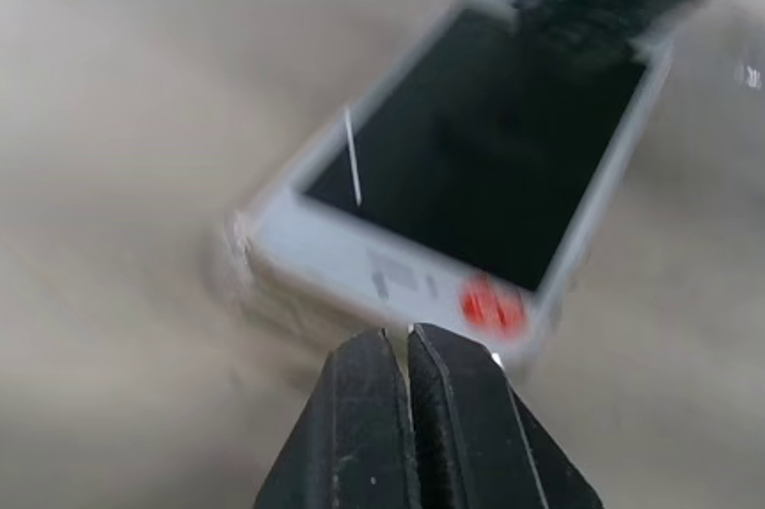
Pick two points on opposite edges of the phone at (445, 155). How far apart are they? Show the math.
True span ≈ 5.7 cm
Edges: (347, 110), (595, 225)
Apparent span = √((595 − 347)² + (225 − 110)²) = 273 px
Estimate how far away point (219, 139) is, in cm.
14.4
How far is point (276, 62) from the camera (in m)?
0.163
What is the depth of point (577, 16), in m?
0.125
